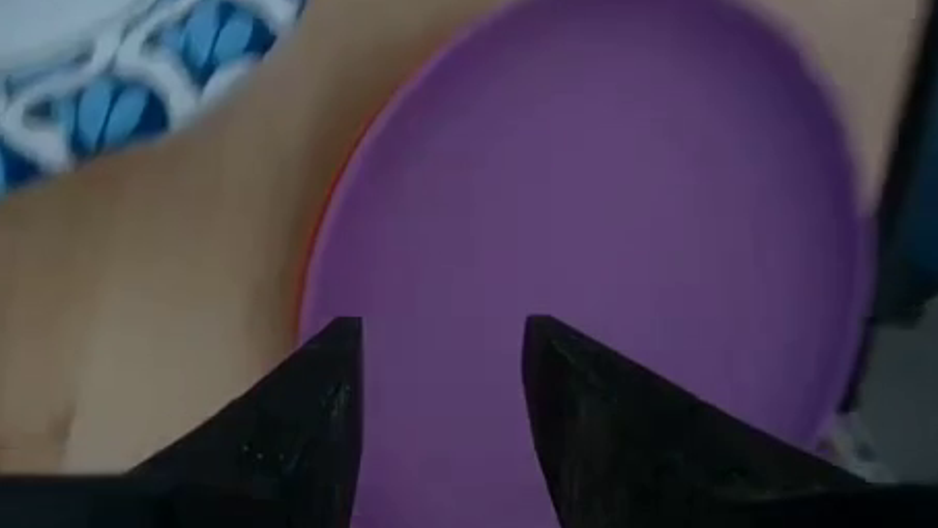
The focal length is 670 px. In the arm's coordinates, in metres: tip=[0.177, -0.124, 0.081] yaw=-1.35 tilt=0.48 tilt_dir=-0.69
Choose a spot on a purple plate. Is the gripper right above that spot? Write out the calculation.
Purple plate: at (613, 249)
Where the gripper would land: (315, 286)
Gap right in the picture ≈ 0.108 m
Gap up in the picture ≈ 0.006 m
Picture right, in the arm's axes = (cos(yaw), sin(yaw)) = (cos(-1.35), sin(-1.35)) = (0.219, -0.976)
Picture up, in the arm's axes = (-sin(yaw), cos(yaw)) = (0.976, 0.219)
Move = gap right * picture right + gap up * picture up = 0.108 * (0.219, -0.976) + 0.006 * (0.976, 0.219) = (0.030, -0.104) m
New position = tip + move = (0.177, -0.124) + (0.030, -0.104) = (0.207, -0.228) m
Length of the move = sqrt(0.030^2 + (-0.104)^2) = 0.108 m
Lined up (within 0.02 m)? 0.108 >= 0.02, so no
